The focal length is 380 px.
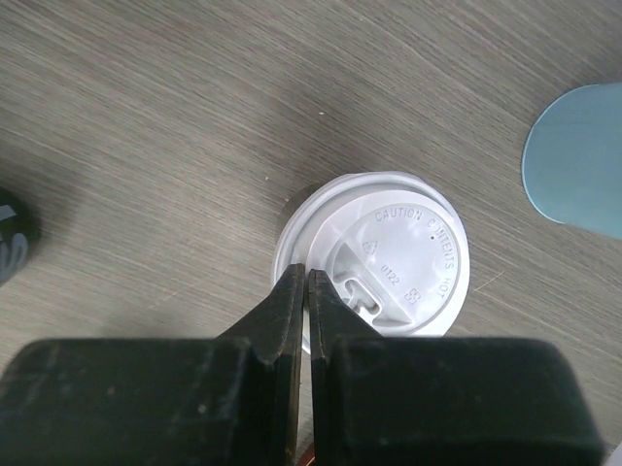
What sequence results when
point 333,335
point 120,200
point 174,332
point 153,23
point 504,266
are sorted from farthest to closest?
1. point 504,266
2. point 174,332
3. point 120,200
4. point 153,23
5. point 333,335

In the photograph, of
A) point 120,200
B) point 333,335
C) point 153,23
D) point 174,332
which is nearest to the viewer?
point 333,335

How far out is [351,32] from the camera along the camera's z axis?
0.813 feet

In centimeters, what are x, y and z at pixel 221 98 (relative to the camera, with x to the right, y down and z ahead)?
(-6.0, -8.7, 24.7)

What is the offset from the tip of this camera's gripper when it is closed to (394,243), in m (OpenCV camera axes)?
(0.037, -0.014, 0.010)

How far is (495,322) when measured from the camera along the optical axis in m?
0.323

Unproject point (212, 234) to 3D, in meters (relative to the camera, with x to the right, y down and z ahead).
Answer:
(-0.071, 0.001, 0.270)

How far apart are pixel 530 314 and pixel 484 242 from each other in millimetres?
85

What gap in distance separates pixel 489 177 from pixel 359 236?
181mm

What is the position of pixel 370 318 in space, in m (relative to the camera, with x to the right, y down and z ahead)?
(0.024, 0.036, 0.159)

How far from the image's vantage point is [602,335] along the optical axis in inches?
13.50

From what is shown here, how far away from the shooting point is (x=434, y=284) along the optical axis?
0.549 ft

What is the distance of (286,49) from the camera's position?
24.5cm

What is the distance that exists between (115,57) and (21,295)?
0.574 ft

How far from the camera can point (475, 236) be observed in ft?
0.981

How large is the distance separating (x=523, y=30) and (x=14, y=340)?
0.422m

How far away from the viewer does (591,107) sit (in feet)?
0.801

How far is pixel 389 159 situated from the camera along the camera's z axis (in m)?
0.273

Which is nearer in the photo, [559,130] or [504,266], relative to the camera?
[559,130]

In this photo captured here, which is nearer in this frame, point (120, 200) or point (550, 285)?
point (120, 200)

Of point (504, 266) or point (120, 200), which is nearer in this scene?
point (120, 200)

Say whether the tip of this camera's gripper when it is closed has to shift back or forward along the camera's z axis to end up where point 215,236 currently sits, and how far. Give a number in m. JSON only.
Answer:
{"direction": "forward", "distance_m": 0.121}

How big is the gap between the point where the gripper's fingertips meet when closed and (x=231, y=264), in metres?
0.140

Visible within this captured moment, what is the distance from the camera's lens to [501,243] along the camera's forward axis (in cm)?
30.4

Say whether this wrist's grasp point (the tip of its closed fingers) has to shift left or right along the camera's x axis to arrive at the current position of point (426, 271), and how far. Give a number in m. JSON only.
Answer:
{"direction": "right", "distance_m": 0.052}

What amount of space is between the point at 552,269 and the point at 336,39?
25.3cm

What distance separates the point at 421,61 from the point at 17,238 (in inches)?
10.89
